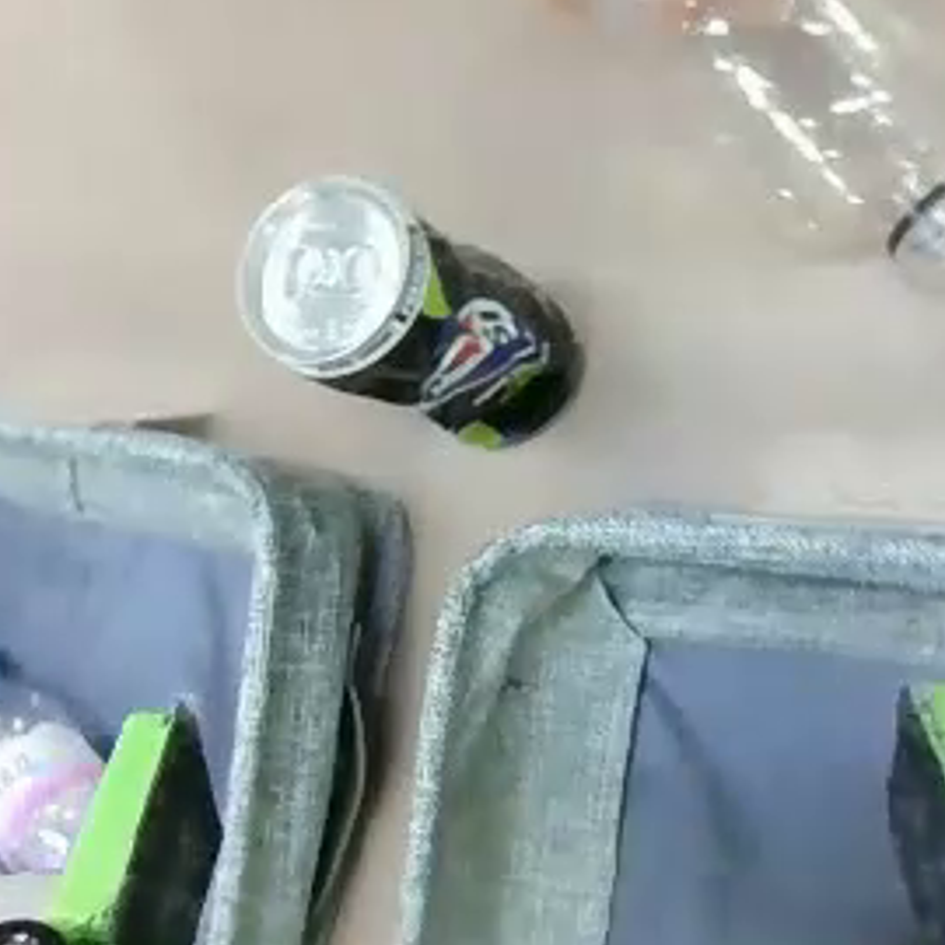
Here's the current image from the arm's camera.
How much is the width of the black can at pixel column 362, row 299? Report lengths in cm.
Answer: 5.0 cm
